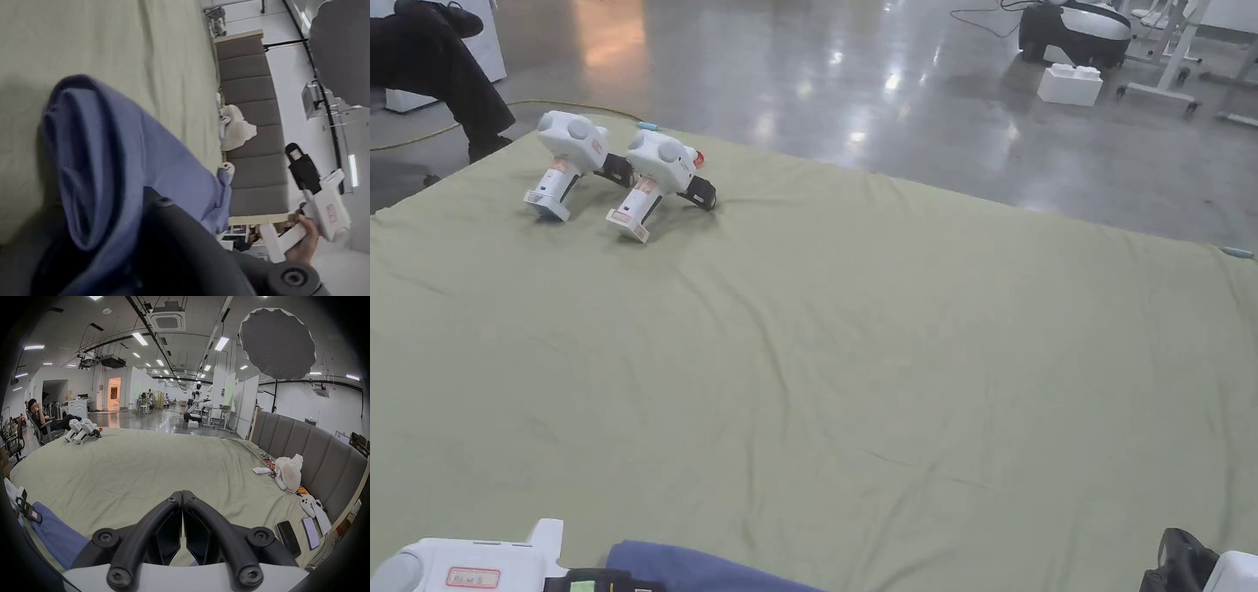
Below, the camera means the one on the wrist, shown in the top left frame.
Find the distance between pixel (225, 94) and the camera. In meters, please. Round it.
Somewhere near 1.35 m.
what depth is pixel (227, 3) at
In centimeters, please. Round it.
Looks like 257 cm.
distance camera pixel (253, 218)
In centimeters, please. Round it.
110 cm, roughly.
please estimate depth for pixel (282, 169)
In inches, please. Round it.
Maybe 47 in.
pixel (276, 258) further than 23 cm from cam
yes
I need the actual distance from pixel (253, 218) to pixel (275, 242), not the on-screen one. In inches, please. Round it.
~26 in
